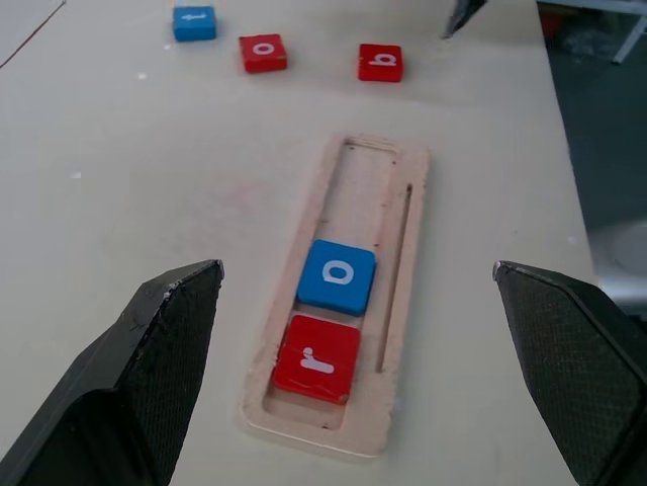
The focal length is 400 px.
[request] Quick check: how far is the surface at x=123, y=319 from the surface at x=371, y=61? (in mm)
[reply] A string stretched from the surface at x=123, y=319 to the surface at x=371, y=61 would measure 256 mm.
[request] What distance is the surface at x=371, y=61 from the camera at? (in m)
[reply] The camera is separated from the surface at x=371, y=61 by 0.273 m.
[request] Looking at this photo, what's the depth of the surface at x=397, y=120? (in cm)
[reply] The range from the camera to the surface at x=397, y=120 is 25.3 cm.
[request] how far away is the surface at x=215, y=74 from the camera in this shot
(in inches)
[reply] The surface at x=215, y=74 sits 10.8 in from the camera.
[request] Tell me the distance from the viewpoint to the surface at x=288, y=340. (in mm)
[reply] The distance from the camera to the surface at x=288, y=340 is 165 mm.
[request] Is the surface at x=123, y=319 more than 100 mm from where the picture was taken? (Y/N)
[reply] N
